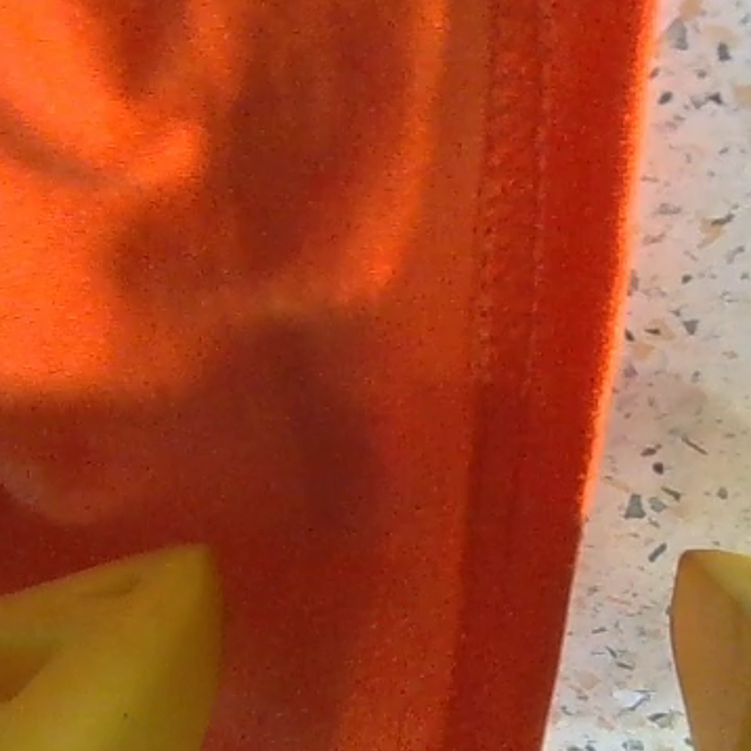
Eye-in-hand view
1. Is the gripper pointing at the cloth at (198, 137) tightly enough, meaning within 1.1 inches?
Nope.
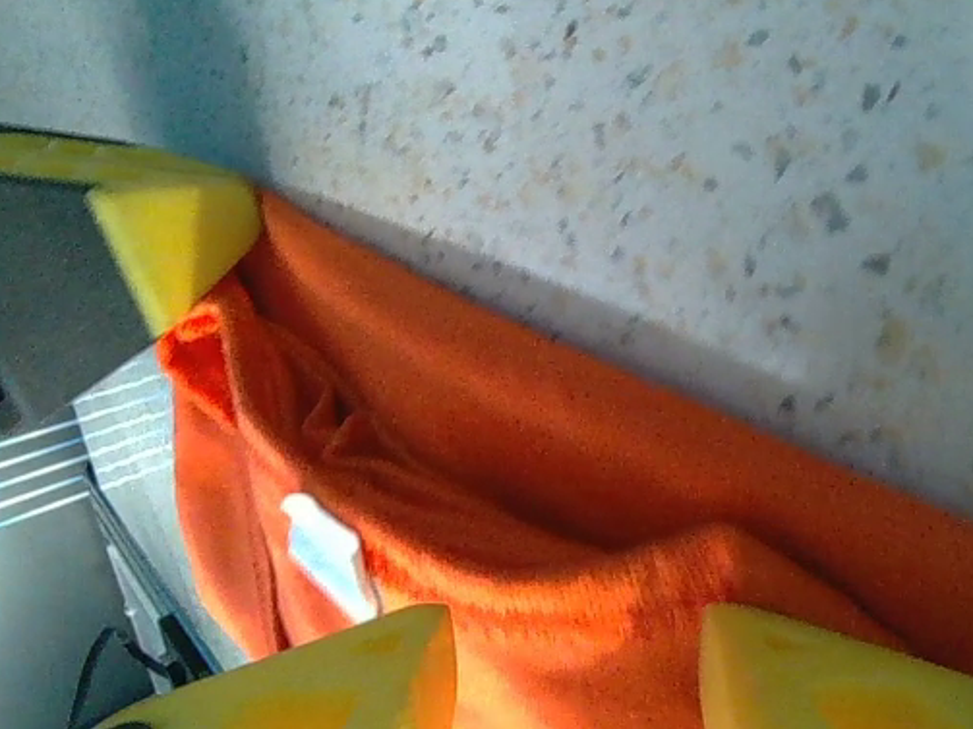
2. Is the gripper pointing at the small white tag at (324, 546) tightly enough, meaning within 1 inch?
Nope.
